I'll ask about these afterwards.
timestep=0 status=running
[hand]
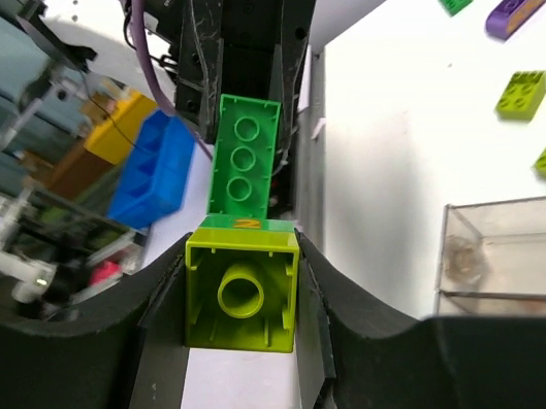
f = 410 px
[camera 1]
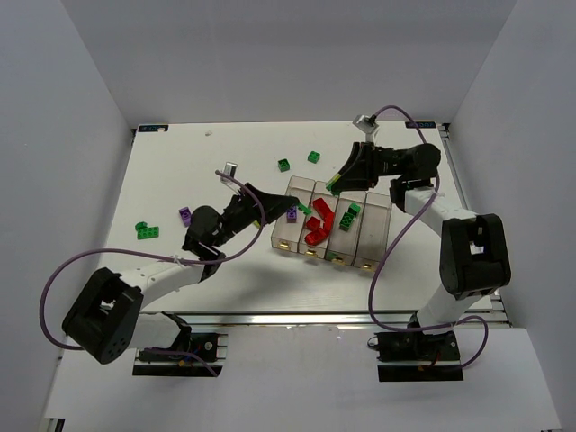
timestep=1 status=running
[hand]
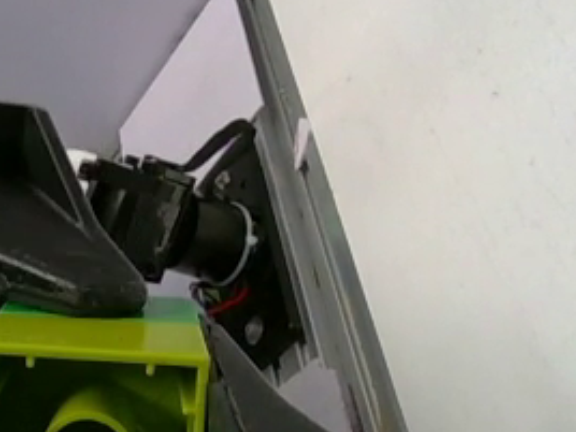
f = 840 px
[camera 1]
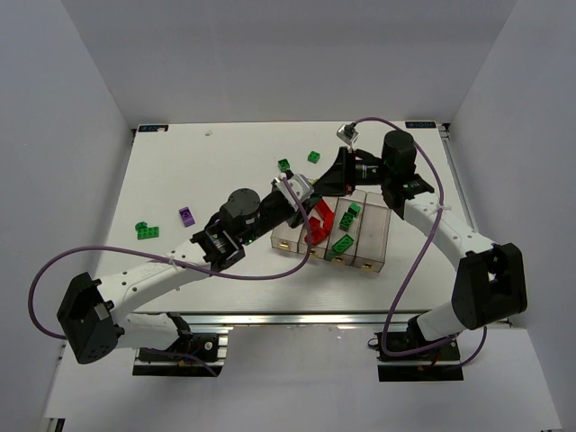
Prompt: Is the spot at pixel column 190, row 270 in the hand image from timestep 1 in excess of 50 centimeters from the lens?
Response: yes

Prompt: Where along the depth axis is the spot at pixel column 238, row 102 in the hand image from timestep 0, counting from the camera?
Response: 21.1 centimeters

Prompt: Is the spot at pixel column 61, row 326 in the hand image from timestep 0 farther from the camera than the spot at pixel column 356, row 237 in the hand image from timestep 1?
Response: no

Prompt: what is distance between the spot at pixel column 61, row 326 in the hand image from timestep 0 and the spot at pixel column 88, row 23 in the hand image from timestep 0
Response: 45.5 centimeters

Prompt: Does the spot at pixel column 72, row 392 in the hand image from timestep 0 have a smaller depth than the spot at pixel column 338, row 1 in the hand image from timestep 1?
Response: yes

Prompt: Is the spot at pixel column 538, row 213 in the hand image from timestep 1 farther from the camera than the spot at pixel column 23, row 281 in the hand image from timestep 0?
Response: no

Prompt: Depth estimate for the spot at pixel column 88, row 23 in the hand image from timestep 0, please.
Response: 42.6 centimeters

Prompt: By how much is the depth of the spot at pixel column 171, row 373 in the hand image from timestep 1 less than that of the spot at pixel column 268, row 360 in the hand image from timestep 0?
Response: 39.7 centimeters

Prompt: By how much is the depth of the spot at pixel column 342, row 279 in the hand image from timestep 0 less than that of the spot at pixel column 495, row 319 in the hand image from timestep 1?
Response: 36.1 centimeters

